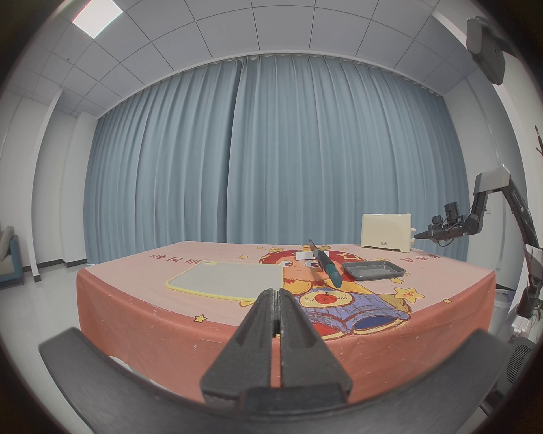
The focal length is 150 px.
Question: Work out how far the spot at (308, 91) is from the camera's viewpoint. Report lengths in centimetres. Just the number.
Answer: 119.4

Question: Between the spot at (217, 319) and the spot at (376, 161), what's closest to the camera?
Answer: spot at (217, 319)

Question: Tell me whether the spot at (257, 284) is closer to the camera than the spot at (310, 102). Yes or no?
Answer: yes

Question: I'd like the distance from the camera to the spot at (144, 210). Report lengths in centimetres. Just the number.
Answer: 130.5

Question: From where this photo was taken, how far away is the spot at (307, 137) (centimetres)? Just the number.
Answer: 118.8

